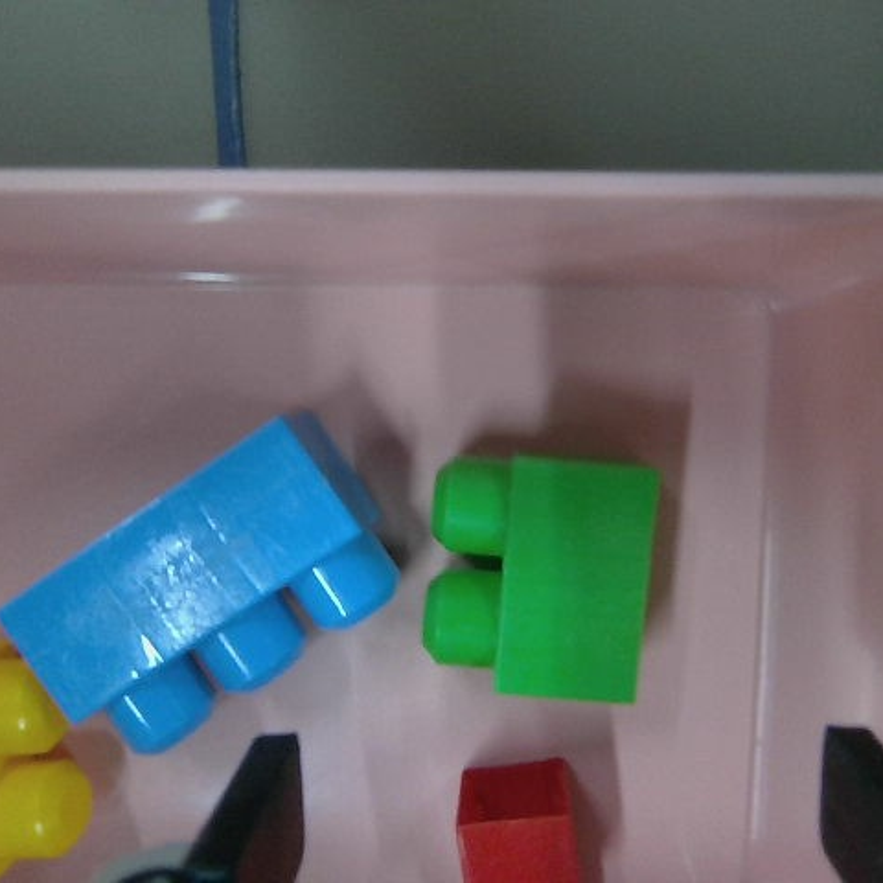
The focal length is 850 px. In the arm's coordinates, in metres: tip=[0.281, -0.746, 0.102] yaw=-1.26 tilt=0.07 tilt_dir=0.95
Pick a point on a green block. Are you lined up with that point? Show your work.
Green block: at (556, 620)
Spot straight below the gripper: (551, 656)
Offset right in the picture ~ 0.001 m
Offset up in the picture ~ 0.009 m
Picture right, in the arm's axes = (cos(yaw), sin(yaw)) = (cos(-1.26), sin(-1.26)) = (0.306, -0.952)
Picture up, in the arm's axes = (-sin(yaw), cos(yaw)) = (0.952, 0.306)
Move = offset right * picture right + offset up * picture up = 0.001 * (0.306, -0.952) + 0.009 * (0.952, 0.306) = (0.009, 0.002) m
New position = tip + move = (0.281, -0.746) + (0.009, 0.002) = (0.290, -0.744) m
Distance to move = sqrt(0.009**2 + 0.002**2) = 0.009 m
Lined up (within 0.02 m)? 0.009 < 0.02, so yes
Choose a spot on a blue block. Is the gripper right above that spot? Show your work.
Blue block: at (184, 584)
Spot straight below the gripper: (551, 656)
Offset right in the picture ~ -0.094 m
Offset up in the picture ~ 0.021 m
Picture right, in the arm's axes = (cos(yaw), sin(yaw)) = (cos(-1.26), sin(-1.26)) = (0.306, -0.952)
Picture up, in the arm's axes = (-sin(yaw), cos(yaw)) = (0.952, 0.306)
Move = offset right * picture right + offset up * picture up = -0.094 * (0.306, -0.952) + 0.021 * (0.952, 0.306) = (-0.009, 0.096) m
New position = tip + move = (0.281, -0.746) + (-0.009, 0.096) = (0.272, -0.650) m
Distance to move = sqrt((-0.009)**2 + 0.096**2) = 0.096 m
Lined up (within 0.02 m)? 0.096 >= 0.02, so no
